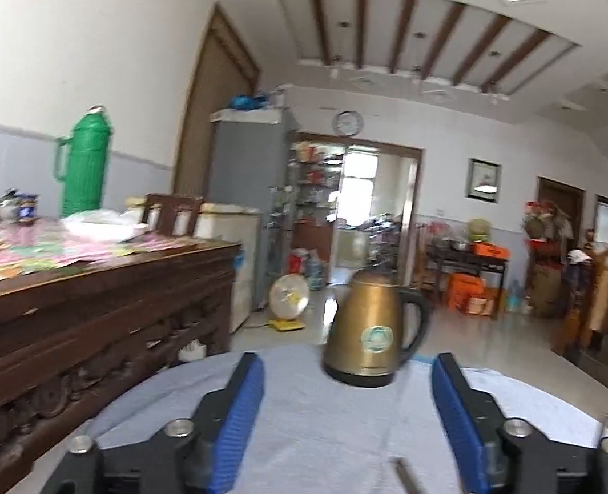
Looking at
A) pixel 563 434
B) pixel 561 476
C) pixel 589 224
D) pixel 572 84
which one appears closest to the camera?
pixel 561 476

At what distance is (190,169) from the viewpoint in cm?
269.0

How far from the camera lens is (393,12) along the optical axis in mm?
2489

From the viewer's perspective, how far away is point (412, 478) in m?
0.344

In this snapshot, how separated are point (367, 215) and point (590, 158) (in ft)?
12.266

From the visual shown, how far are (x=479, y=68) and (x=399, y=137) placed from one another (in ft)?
5.083

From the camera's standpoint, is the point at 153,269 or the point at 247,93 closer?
the point at 153,269

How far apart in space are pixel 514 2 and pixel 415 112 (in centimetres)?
266.1

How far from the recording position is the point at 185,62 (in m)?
2.204

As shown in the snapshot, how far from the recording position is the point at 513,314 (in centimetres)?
399.8

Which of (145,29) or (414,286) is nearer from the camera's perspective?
(145,29)

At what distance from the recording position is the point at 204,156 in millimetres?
2889

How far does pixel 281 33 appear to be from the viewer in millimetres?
3084

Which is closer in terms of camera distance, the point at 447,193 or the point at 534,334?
the point at 534,334

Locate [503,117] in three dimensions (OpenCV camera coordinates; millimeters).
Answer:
(2711, -1866, 4065)

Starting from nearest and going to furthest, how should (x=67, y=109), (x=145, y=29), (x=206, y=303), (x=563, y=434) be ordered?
(x=563, y=434) → (x=206, y=303) → (x=67, y=109) → (x=145, y=29)

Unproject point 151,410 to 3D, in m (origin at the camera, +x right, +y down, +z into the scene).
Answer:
(-0.228, 0.229, 0.432)

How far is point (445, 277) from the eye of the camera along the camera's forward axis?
418.5cm

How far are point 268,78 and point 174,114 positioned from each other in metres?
2.242

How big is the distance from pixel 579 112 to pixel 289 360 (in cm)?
503.6

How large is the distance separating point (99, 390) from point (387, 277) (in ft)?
1.755

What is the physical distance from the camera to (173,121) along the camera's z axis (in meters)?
2.272

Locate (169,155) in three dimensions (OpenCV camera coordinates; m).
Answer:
(-0.968, -0.656, 2.326)
